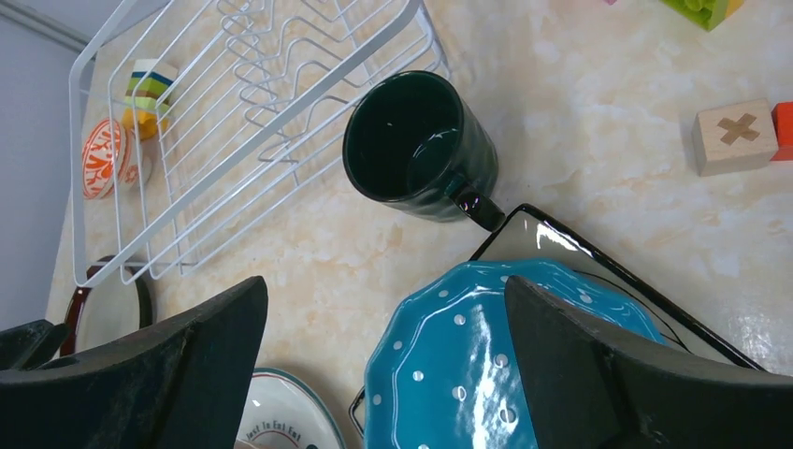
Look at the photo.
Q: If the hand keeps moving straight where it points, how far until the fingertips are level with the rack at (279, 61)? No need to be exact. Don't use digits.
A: Thirty-eight centimetres.
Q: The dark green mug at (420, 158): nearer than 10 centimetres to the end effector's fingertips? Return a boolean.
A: False
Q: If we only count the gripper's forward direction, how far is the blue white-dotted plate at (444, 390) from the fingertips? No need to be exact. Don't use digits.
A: One centimetre.
